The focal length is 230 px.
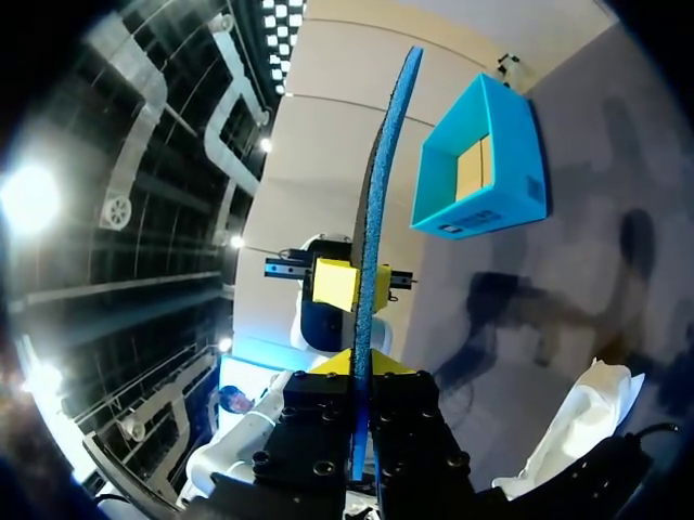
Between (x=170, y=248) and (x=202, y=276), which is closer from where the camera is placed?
(x=170, y=248)

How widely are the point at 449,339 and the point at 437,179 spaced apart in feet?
1.569

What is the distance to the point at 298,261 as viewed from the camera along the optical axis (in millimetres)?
195

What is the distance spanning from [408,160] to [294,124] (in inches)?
41.39

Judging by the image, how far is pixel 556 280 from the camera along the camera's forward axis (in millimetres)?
266

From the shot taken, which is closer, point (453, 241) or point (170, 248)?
point (453, 241)

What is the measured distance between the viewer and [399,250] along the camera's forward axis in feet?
6.215

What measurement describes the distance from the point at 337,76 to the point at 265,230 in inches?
58.43

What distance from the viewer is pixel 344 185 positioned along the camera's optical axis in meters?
1.833

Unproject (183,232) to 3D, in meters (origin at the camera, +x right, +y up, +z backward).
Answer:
(-4.099, 0.785, -4.029)

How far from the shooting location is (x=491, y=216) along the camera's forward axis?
38.3 cm

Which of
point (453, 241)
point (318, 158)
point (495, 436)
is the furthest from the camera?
point (318, 158)

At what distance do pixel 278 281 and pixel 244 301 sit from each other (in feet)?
1.232

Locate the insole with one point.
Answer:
(380, 195)

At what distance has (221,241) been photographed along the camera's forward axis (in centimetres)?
501.0

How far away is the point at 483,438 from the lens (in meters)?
0.308

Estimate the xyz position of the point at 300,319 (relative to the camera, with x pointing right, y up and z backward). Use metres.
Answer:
(-0.062, -0.053, -0.220)

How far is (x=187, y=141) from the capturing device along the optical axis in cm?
308.0

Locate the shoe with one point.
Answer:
[586, 424]
